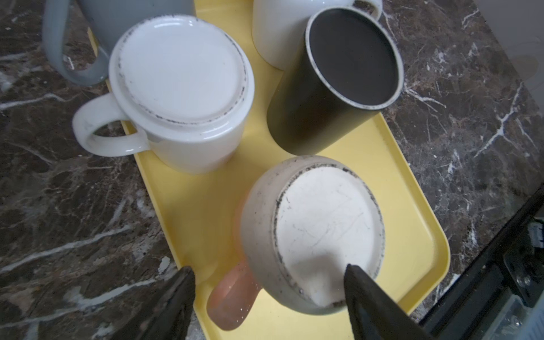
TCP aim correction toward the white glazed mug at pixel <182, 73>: left by 2 in, up by 3 in
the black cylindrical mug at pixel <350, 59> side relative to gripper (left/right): right
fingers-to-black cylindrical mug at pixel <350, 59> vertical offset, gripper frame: up by 4 in
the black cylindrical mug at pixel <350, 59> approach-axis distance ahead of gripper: 3 in
